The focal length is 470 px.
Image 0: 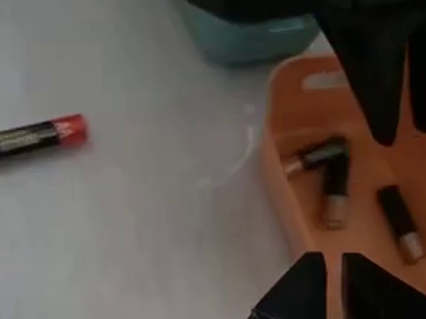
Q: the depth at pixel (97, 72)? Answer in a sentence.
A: From the viewpoint of this photo, pixel (97, 72) is 0.295 meters away.
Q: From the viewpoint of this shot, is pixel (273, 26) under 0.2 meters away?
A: no
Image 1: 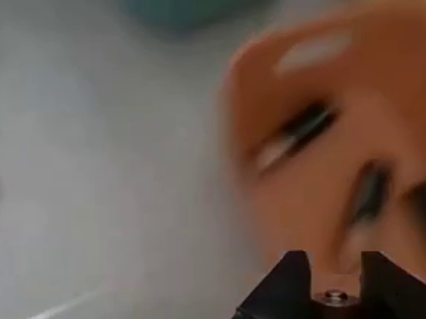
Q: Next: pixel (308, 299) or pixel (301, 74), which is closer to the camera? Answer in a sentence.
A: Between pixel (308, 299) and pixel (301, 74), the one closer to the camera is pixel (308, 299).
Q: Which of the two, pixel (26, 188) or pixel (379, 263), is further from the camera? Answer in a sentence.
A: When pixel (26, 188) and pixel (379, 263) are compared by camera distance, the farther is pixel (26, 188).
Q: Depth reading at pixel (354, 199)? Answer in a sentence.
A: Pixel (354, 199) appears at a camera distance of 0.203 meters.
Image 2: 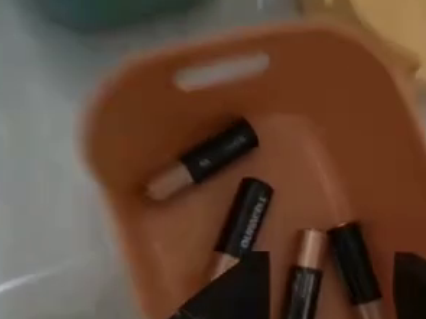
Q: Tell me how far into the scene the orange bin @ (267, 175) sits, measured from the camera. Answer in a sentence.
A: Measured from the camera, the orange bin @ (267, 175) is 0.195 meters away.
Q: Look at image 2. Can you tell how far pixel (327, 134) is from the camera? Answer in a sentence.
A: The camera is separated from pixel (327, 134) by 0.191 meters.
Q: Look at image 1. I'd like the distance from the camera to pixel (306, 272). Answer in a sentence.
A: Relative to the camera, pixel (306, 272) sits at a depth of 0.089 meters.
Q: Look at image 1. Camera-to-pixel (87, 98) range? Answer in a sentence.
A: By my estimate, pixel (87, 98) is 0.213 meters from the camera.
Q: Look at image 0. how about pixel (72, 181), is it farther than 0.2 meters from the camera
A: yes
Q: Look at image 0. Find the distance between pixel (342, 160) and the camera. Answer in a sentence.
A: The estimated depth of pixel (342, 160) from the camera is 0.282 meters.
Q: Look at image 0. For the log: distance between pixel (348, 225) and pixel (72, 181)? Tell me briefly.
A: Straight-line distance, pixel (348, 225) to pixel (72, 181): 0.153 meters.
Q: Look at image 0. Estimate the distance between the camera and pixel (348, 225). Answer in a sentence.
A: The camera sees pixel (348, 225) at a depth of 0.267 meters.
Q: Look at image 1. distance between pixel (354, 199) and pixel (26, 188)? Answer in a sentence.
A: Between pixel (354, 199) and pixel (26, 188), the distance is 0.135 meters.
